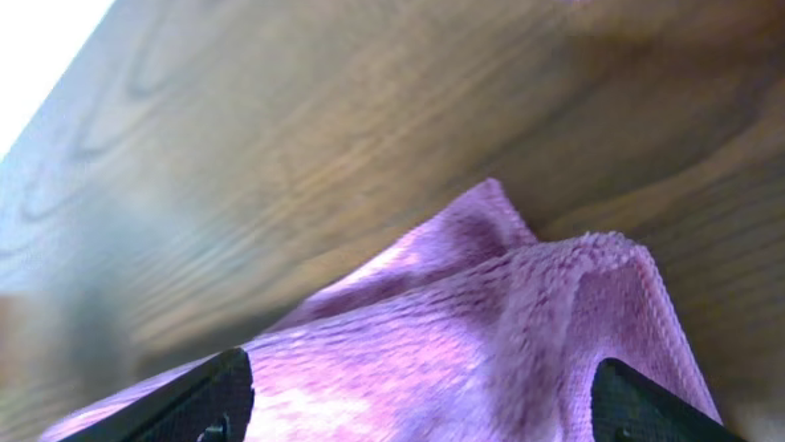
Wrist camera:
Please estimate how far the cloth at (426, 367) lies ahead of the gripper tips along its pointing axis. 4.5 centimetres
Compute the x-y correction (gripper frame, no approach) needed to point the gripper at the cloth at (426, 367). right by 0.2 centimetres / down by 3.4 centimetres
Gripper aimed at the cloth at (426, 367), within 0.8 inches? no
